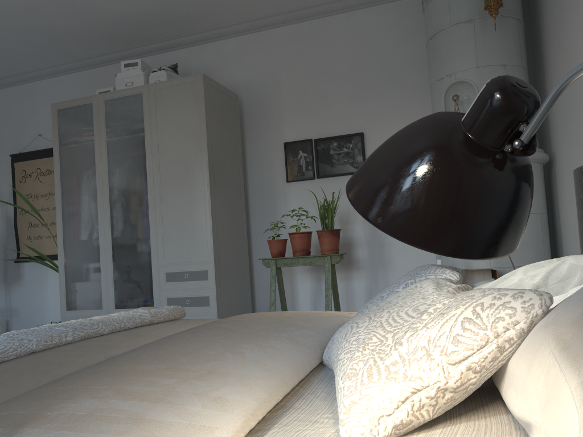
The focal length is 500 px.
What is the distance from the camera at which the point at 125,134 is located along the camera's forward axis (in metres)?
6.40

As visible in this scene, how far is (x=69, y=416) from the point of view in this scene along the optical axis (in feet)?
2.76

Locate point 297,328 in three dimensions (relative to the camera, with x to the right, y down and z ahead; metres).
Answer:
(0.02, 0.28, 1.39)

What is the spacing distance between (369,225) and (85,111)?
16.1ft

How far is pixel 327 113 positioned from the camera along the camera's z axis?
4.20 meters

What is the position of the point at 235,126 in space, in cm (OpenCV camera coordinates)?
(-47, -85, 423)

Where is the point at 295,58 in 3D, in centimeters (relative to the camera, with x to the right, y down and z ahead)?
(3, -144, 430)

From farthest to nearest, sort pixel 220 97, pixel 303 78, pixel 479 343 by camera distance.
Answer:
1. pixel 303 78
2. pixel 220 97
3. pixel 479 343

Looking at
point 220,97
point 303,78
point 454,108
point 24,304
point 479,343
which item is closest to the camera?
point 479,343

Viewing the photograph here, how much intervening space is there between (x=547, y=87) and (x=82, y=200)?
5485 mm

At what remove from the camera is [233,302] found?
3931mm

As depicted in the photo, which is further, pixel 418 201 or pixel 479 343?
pixel 479 343

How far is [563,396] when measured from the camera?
22.8 inches

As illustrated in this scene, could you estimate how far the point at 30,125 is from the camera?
5.25 m

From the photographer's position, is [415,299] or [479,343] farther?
[415,299]

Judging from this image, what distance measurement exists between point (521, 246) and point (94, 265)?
16.6 feet

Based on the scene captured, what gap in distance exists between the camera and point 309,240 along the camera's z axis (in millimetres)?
3717

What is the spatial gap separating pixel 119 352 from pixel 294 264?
2.32m

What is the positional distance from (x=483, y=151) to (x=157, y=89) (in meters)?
3.82

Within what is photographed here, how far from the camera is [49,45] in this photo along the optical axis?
180 inches

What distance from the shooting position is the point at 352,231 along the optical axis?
13.5ft

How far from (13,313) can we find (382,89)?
4325mm

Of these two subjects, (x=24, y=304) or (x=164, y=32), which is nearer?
(x=164, y=32)
